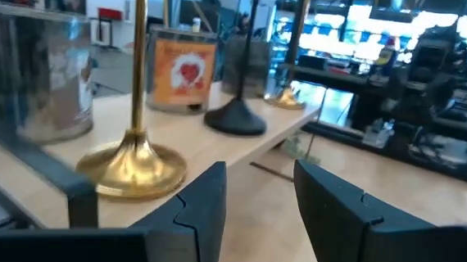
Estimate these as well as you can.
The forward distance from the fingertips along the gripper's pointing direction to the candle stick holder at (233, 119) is 15.5 centimetres.
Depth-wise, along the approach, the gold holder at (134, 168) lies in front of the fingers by 3.4 centimetres.
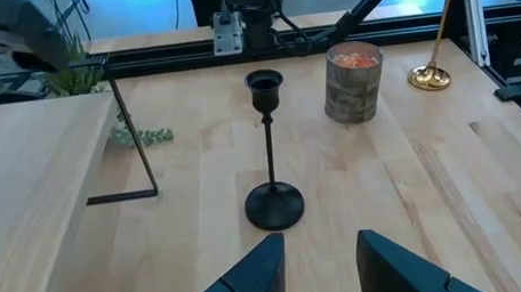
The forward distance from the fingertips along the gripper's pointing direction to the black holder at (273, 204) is 29.1 centimetres.
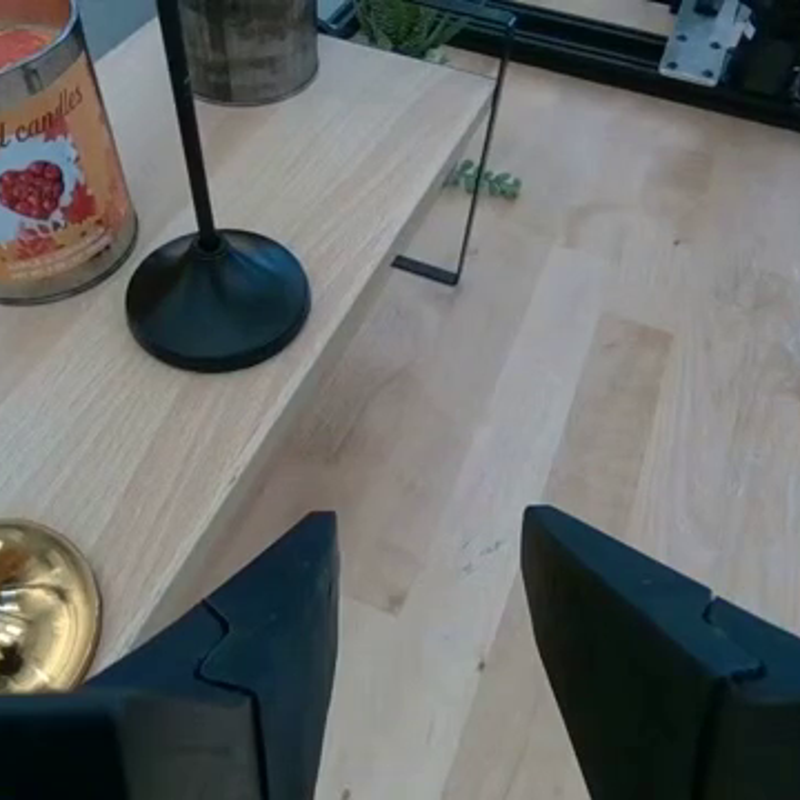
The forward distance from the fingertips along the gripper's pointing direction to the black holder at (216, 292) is 15.4 centimetres.
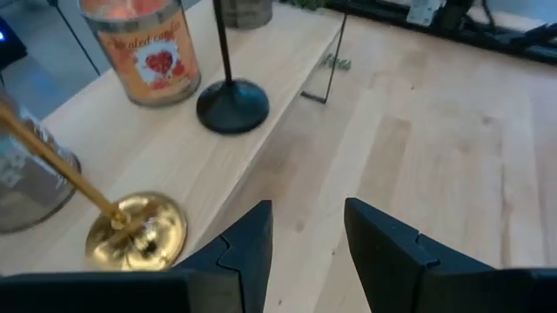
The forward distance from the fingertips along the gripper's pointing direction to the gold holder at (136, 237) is 5.2 centimetres.
